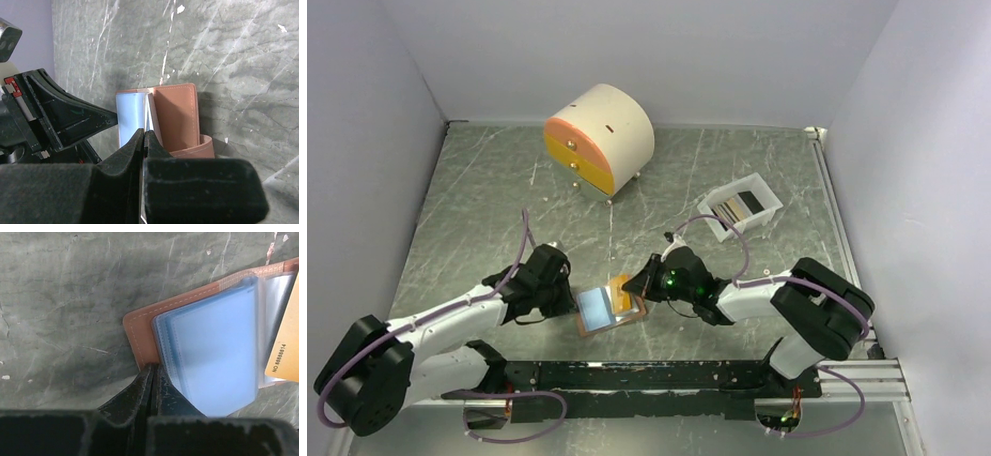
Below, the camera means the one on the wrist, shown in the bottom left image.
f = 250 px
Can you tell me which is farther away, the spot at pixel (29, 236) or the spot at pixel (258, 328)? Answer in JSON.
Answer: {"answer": "spot at pixel (258, 328)"}
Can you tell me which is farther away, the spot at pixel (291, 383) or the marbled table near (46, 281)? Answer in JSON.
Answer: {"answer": "spot at pixel (291, 383)"}
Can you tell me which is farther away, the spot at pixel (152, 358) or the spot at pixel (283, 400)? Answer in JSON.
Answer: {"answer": "spot at pixel (283, 400)"}
